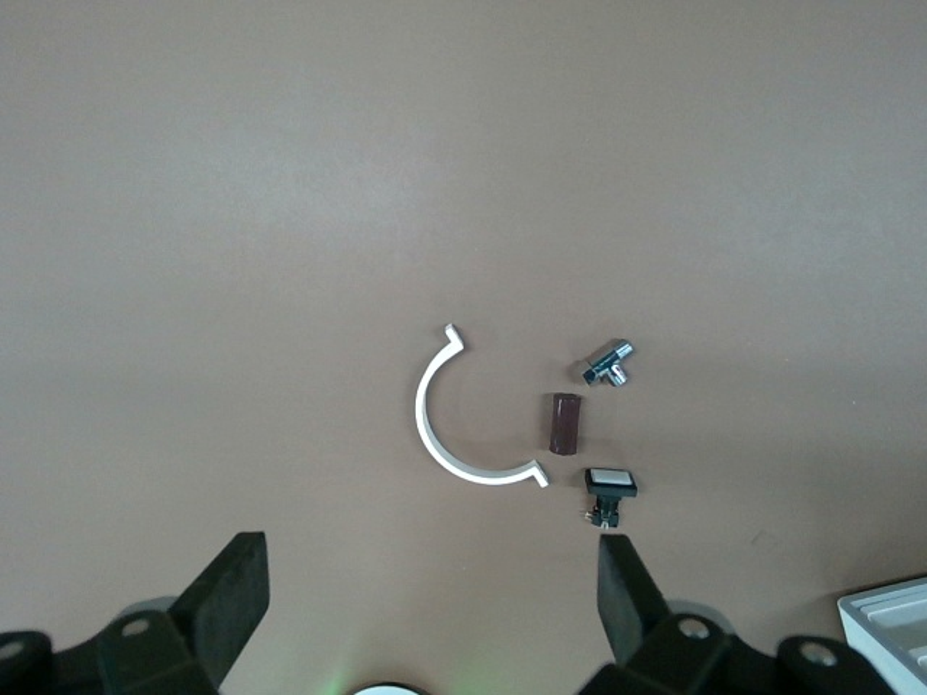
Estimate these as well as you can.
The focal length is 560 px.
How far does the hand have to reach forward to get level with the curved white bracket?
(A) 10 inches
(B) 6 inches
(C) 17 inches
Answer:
(C)
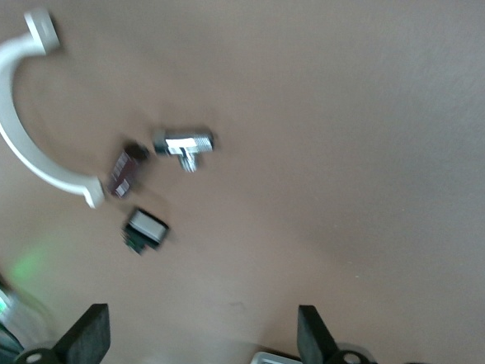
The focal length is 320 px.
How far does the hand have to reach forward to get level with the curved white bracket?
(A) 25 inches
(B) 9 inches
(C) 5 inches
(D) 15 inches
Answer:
(C)
